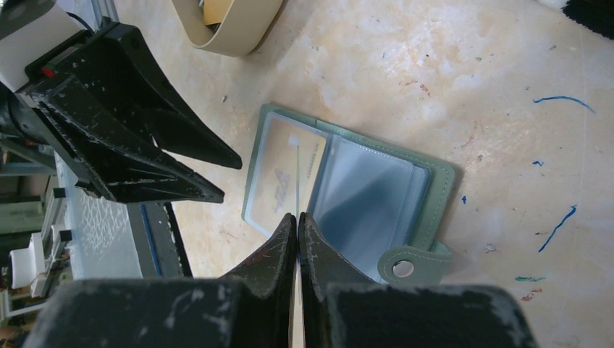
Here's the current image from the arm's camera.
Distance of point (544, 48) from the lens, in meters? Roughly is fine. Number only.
0.13

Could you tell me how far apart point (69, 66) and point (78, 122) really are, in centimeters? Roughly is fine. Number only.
3

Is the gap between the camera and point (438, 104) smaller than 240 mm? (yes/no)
Yes

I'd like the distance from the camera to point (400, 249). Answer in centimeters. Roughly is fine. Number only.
15

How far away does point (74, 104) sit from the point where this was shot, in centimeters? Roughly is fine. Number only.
17

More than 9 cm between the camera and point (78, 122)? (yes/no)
Yes

